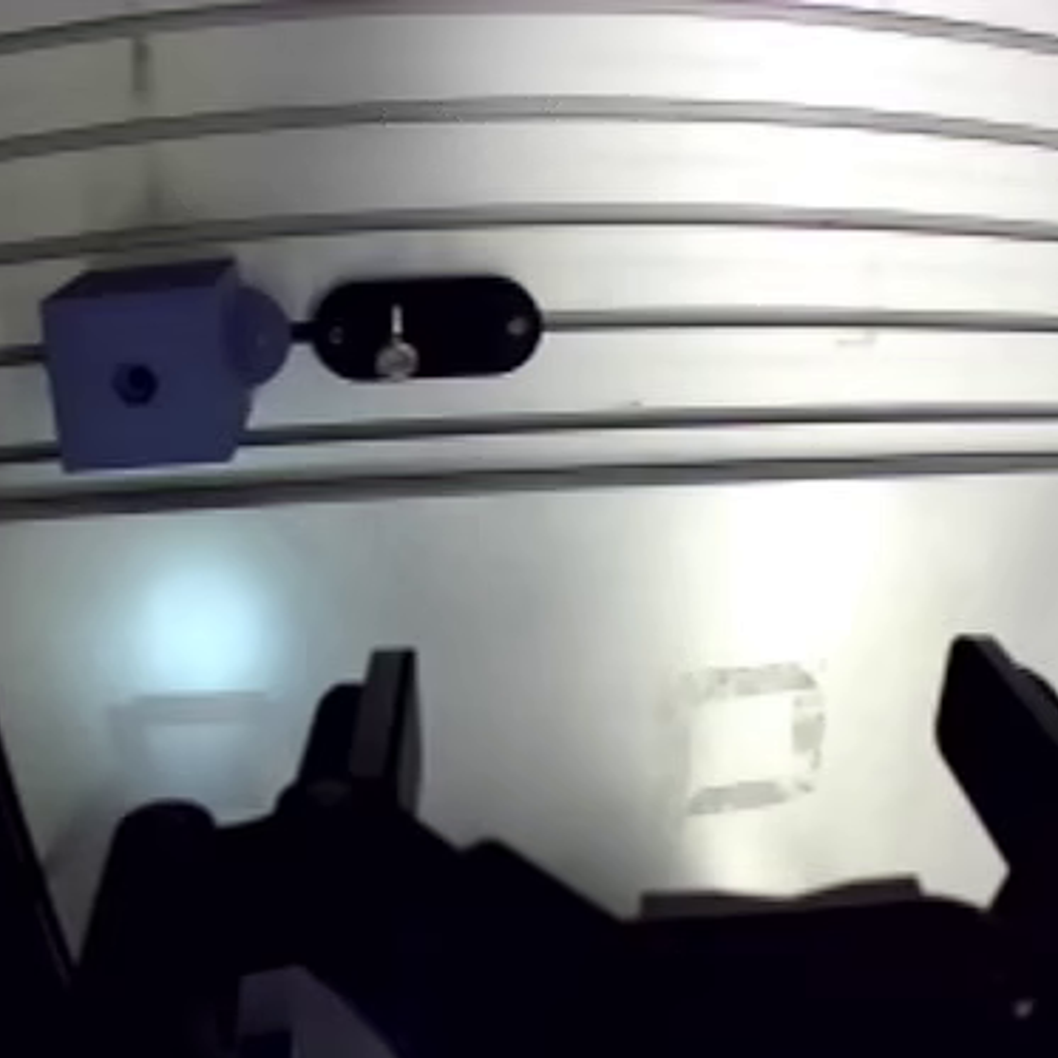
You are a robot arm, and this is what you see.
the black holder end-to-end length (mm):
111
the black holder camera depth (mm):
487
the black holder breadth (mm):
44
